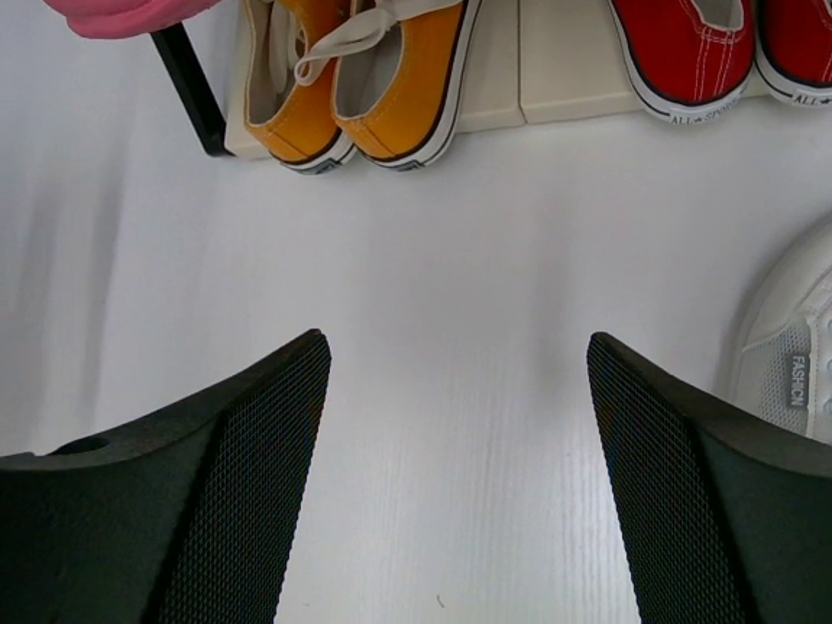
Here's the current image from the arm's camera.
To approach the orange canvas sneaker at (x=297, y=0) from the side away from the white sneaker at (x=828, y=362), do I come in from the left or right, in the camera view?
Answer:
Left
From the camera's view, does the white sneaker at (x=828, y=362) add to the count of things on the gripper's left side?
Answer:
No
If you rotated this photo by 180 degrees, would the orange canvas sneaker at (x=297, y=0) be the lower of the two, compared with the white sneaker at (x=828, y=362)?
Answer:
Yes
